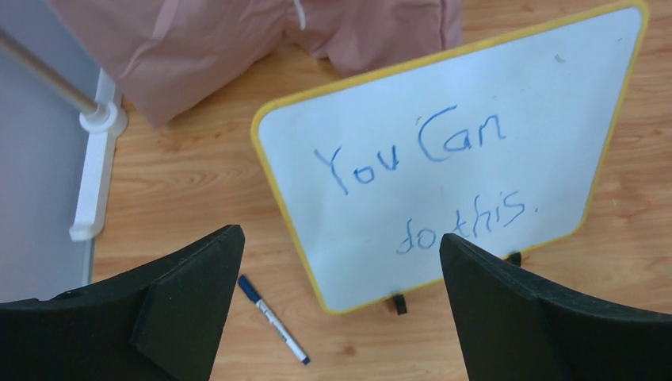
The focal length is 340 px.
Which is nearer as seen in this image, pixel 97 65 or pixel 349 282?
pixel 349 282

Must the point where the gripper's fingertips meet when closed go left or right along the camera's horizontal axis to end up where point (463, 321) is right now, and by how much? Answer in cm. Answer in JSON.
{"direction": "right", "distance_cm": 4.3}

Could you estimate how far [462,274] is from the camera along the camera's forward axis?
120mm

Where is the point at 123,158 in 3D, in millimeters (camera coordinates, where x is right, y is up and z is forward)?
(-333, 54, 516)

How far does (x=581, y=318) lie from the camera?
0.06 meters

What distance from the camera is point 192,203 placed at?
0.49 m

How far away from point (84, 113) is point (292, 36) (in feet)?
1.05

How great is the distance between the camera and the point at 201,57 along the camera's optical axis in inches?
14.41

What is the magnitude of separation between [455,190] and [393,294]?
15.6 centimetres

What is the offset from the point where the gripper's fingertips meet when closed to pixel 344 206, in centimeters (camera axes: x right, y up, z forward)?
(0.3, 0.6, 17.7)

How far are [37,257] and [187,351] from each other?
488 mm

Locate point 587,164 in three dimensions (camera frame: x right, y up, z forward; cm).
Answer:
(27.0, 3.2, 37.2)

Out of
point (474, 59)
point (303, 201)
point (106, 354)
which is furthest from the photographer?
point (303, 201)

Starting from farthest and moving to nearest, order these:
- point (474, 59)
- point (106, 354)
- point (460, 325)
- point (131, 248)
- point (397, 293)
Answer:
1. point (131, 248)
2. point (397, 293)
3. point (474, 59)
4. point (460, 325)
5. point (106, 354)

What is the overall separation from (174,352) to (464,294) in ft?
0.30

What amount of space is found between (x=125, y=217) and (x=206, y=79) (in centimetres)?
23.9

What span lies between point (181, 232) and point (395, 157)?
33.7 cm

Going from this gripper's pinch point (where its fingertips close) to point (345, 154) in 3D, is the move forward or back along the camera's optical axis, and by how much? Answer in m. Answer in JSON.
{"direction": "forward", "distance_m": 0.145}

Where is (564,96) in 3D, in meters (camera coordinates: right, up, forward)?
(0.205, 0.090, 0.312)

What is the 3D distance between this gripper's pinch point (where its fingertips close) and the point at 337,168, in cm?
15.6

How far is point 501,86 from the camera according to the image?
29.1 centimetres

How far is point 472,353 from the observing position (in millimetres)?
110

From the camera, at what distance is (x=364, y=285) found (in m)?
0.40

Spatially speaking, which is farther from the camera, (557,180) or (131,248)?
(131,248)

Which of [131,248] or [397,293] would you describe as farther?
[131,248]

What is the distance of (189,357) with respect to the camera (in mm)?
99

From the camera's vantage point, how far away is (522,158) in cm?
34.4
